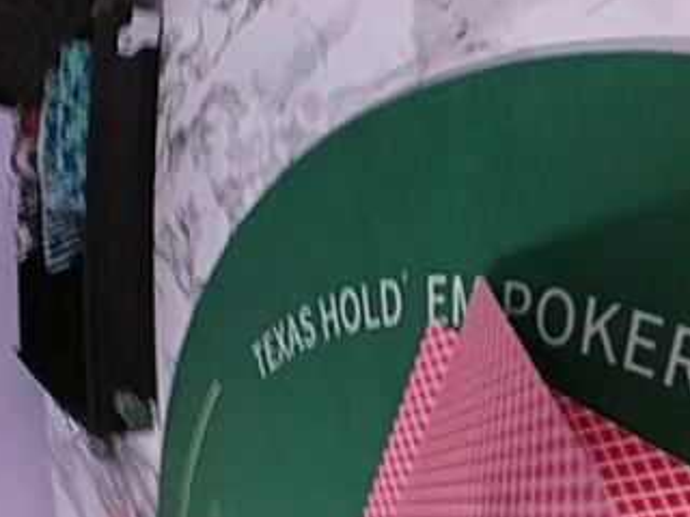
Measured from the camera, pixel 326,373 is 20.4 cm away.
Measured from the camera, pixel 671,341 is 11.0 cm away.
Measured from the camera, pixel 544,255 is 13.4 cm away.
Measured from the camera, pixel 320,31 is 21.2 cm away.
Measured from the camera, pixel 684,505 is 10.5 cm away.
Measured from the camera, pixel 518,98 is 14.0 cm away.
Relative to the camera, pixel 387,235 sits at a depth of 17.8 cm.
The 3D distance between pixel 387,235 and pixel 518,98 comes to 5.2 cm.
